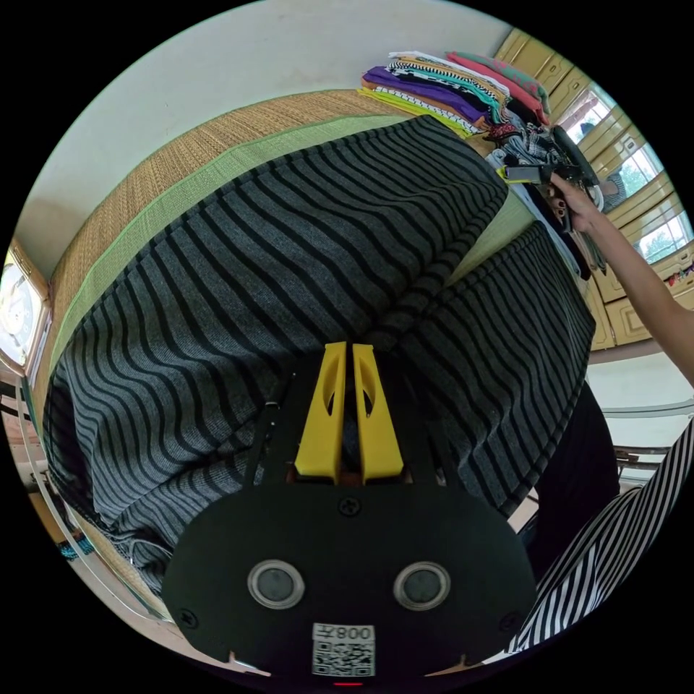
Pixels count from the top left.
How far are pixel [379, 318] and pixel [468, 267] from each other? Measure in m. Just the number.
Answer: 0.141
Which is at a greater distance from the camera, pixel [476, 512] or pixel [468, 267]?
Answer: pixel [468, 267]
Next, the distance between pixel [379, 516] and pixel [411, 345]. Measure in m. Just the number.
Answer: 0.151
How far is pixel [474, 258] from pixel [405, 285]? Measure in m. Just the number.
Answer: 0.119
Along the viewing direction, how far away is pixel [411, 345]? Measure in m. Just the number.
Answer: 0.178
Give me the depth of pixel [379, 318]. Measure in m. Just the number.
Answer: 0.184
